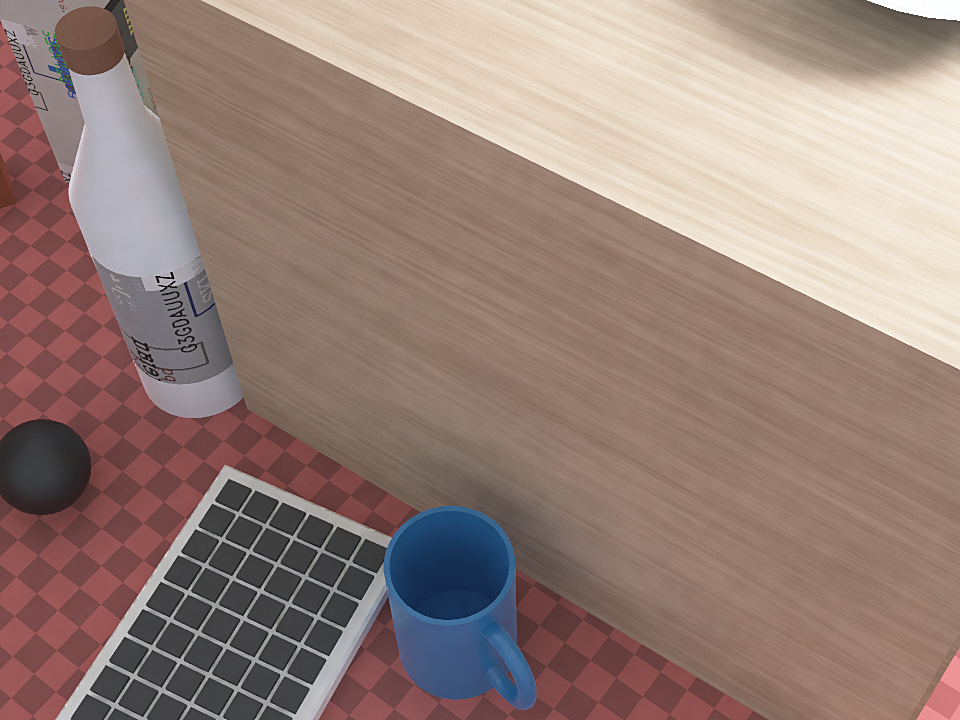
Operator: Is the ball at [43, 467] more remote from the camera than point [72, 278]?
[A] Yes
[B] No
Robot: B
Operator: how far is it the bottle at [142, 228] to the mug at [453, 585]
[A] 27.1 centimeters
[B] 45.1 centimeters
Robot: A
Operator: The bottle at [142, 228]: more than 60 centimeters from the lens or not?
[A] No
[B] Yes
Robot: B
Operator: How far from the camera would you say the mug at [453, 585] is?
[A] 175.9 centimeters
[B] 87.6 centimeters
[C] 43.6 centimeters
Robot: B
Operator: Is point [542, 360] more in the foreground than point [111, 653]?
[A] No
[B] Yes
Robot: B
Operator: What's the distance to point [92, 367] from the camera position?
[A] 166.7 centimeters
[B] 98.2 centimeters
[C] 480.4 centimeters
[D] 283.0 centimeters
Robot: B
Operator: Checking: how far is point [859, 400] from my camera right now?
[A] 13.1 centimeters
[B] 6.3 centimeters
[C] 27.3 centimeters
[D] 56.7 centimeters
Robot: D
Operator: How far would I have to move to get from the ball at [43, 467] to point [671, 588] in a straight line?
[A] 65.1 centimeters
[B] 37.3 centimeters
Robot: B
